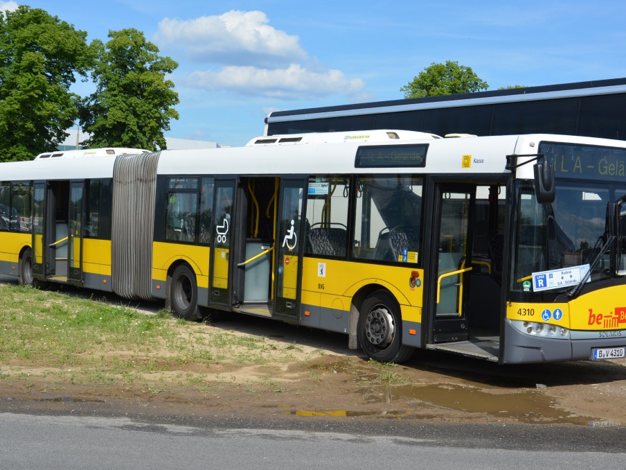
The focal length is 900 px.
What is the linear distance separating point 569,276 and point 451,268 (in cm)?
170

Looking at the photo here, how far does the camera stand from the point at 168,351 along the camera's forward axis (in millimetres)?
12629

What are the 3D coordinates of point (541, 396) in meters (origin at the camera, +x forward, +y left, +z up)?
(10.25, -2.62, -1.86)

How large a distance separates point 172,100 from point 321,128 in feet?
104

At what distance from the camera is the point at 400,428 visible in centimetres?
841

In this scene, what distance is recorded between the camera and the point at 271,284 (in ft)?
48.6

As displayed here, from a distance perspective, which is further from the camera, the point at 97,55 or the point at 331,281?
the point at 97,55

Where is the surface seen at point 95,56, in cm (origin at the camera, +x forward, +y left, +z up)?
(4815, 1156, 947)

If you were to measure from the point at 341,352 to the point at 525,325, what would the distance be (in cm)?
379

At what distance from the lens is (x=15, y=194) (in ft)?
70.2

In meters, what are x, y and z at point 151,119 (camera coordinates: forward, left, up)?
(48.67, 8.70, 6.21)

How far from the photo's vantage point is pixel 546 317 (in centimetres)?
1017

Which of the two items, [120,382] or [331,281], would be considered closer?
[120,382]

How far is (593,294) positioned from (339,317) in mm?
3786

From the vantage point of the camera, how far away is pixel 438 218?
446 inches

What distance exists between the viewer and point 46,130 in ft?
147

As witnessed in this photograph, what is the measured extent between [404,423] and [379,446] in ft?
3.56

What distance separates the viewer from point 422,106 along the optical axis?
16.9 m

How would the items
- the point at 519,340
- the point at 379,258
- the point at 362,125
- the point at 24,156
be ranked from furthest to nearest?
the point at 24,156 > the point at 362,125 > the point at 379,258 > the point at 519,340

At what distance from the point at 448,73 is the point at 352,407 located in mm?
46512

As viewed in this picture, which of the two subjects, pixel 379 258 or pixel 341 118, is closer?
pixel 379 258

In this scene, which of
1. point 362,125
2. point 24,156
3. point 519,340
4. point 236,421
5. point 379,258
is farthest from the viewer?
point 24,156

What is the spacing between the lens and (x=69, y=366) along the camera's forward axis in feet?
37.5
